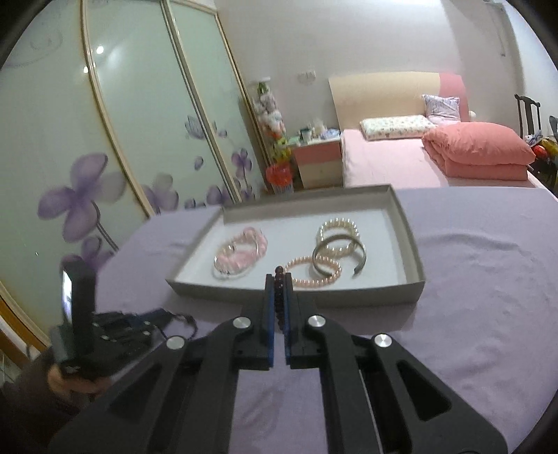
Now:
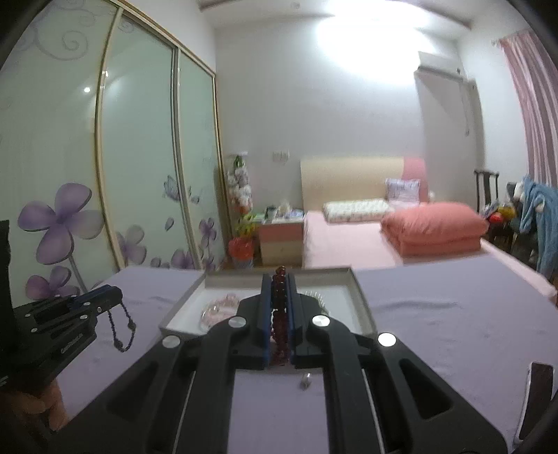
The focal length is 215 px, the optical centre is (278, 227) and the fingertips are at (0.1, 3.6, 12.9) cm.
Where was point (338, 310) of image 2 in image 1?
[377, 241]
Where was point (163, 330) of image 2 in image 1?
[172, 283]
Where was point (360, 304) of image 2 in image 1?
[403, 232]
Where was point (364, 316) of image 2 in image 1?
[409, 251]
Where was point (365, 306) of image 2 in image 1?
[409, 236]
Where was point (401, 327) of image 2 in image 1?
[454, 271]
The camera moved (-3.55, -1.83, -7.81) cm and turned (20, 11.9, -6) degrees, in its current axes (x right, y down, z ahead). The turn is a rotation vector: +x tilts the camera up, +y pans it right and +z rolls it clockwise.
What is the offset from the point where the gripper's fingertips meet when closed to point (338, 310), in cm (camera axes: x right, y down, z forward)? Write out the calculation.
In image 1: (377, 241)
Lens distortion: too large to triangulate
Depth by eye ≈ 34.3 cm
Right of the camera ≈ 10.5 cm
Down from the camera ≈ 14.3 cm
Offset = (right, down, depth) - fingertips = (10.5, 14.3, 34.3) - (0.1, 3.6, 12.9) = (10.4, 10.7, 21.4) cm
Is that point where the fingertips would close? no
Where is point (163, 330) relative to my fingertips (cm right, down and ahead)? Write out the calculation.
In image 1: (172, 283)
Lens distortion: too large to triangulate
Depth by eye ≈ 27.4 cm
Right of the camera ≈ -18.1 cm
Down from the camera ≈ 16.1 cm
Offset = (right, down, depth) - fingertips = (-18.1, 16.1, 27.4) - (0.1, 3.6, 12.9) = (-18.2, 12.5, 14.5) cm
Is that point where the fingertips would close? no
